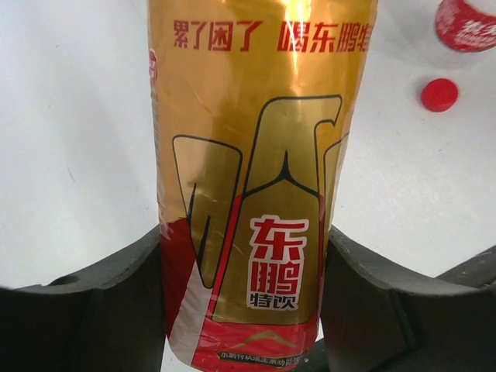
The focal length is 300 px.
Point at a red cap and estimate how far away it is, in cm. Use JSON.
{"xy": [439, 93], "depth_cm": 29.7}
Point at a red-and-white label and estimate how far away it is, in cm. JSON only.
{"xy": [467, 30], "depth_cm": 24.4}
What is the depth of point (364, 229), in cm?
30.6
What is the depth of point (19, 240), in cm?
40.4
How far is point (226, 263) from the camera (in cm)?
9.4
